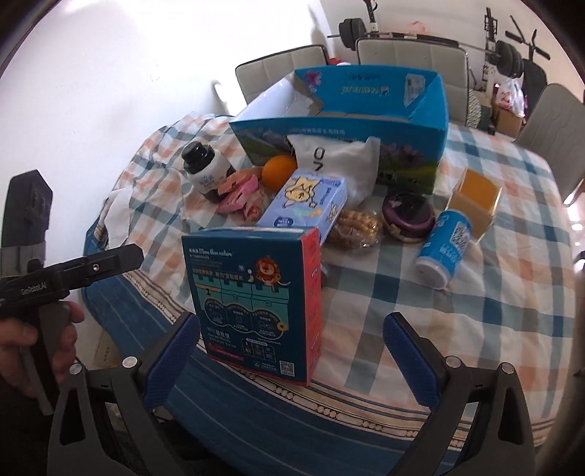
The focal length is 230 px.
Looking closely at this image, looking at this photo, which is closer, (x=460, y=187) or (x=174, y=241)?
(x=460, y=187)

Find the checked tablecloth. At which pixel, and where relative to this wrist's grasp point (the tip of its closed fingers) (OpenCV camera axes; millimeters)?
(475, 311), offset (211, 36, 57)

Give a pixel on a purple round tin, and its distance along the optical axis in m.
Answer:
(408, 216), 0.247 m

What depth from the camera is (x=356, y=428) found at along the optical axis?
0.179m

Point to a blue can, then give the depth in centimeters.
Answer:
[444,252], 19.5 centimeters

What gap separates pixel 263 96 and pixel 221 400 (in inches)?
21.09

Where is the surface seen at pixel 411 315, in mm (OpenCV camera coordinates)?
(134, 74, 216)

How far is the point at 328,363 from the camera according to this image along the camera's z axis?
0.748 ft

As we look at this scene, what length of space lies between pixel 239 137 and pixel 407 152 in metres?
0.286

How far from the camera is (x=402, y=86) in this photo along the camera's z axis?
1.064ft

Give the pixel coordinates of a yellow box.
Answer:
(475,201)

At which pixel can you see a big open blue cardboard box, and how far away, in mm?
(365, 121), 224 mm

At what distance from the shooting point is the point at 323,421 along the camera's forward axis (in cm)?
19.5

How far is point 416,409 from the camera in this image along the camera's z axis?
165 millimetres

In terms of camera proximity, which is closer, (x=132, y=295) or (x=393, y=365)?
(x=393, y=365)

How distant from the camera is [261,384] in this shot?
24.0 centimetres

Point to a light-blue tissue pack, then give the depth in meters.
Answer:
(307, 204), 0.244 meters

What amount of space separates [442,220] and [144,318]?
1.640 ft

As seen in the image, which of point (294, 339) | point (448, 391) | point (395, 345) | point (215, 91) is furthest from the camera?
point (215, 91)

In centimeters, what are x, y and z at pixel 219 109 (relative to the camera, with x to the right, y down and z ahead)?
(-33.5, -65.3, 87.8)

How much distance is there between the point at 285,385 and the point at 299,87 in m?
0.582

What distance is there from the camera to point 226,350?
0.226 metres

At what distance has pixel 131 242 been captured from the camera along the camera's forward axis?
0.465 meters
